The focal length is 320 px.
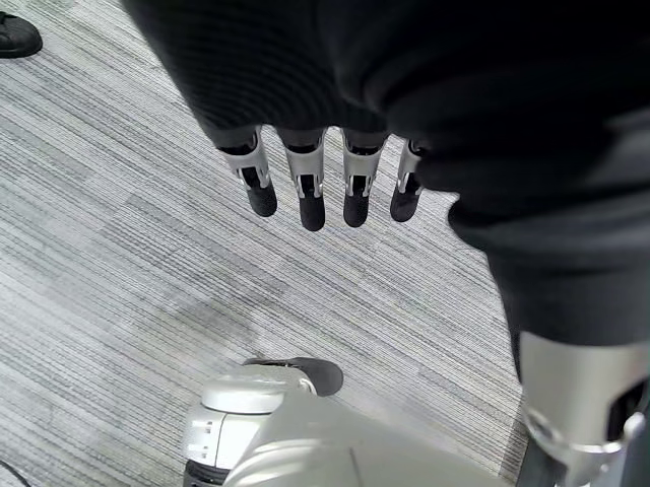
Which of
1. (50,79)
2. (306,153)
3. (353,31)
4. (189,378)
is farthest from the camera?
(50,79)

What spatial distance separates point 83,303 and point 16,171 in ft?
0.807

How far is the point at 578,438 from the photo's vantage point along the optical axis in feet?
0.234

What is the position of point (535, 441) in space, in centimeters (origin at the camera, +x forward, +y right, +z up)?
(8.2, 5.2, -4.6)

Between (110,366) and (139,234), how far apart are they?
20.7 centimetres

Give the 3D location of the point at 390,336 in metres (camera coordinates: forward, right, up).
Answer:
(0.565, 0.104, -0.133)

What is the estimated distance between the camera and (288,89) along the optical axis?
0.241ft

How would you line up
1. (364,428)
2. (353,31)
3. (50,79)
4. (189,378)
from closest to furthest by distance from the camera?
1. (353,31)
2. (364,428)
3. (189,378)
4. (50,79)

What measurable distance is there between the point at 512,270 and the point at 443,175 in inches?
0.89

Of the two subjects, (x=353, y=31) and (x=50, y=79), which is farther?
(x=50, y=79)

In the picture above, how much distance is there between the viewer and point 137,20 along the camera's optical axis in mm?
60

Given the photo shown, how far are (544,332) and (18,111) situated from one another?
78.4cm

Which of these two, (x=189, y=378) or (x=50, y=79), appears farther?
(x=50, y=79)

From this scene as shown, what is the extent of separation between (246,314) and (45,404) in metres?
0.299

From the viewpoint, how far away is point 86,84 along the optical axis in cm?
56.2

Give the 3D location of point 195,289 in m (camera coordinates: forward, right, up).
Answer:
(0.522, -0.224, -0.046)

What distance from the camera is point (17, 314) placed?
0.467 metres

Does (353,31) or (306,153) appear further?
(306,153)

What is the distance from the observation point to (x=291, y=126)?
0.087 metres

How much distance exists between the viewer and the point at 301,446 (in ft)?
0.489

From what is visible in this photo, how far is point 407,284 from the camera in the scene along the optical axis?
0.594m

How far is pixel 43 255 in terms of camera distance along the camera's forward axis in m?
0.491

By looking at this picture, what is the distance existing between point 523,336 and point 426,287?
1.796 feet
